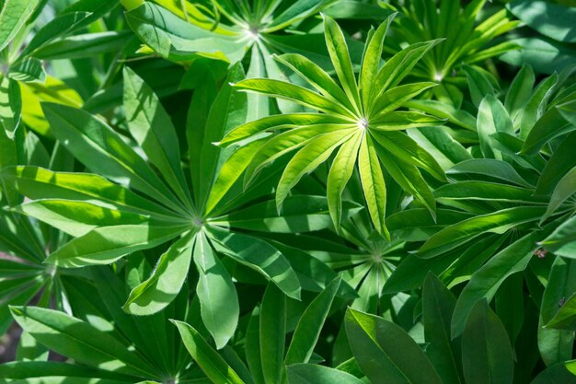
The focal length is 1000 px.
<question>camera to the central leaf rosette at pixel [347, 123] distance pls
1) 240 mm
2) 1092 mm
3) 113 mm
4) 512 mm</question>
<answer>4</answer>
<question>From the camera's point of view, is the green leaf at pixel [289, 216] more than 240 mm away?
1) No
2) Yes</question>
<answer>2</answer>
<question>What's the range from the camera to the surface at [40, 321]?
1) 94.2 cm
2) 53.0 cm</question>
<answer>2</answer>
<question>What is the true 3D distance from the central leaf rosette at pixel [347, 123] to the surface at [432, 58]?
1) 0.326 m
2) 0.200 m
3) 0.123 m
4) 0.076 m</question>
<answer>3</answer>
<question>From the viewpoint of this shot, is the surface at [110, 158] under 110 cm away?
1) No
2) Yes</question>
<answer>2</answer>
